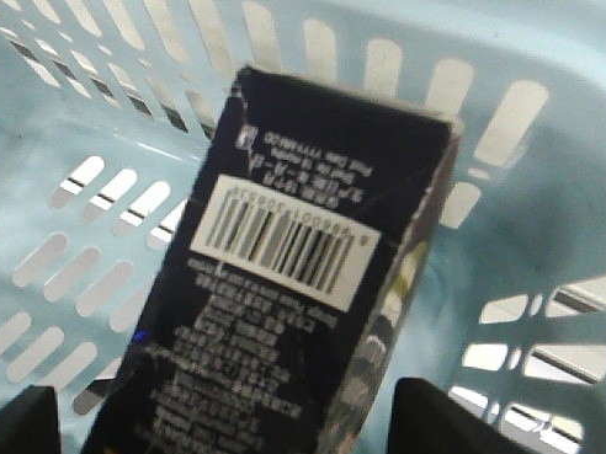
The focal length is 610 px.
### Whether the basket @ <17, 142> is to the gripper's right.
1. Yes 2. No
2. No

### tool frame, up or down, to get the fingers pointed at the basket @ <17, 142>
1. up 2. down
1. up

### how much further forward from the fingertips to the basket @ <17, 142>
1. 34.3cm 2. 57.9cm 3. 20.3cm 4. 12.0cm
3. 20.3cm

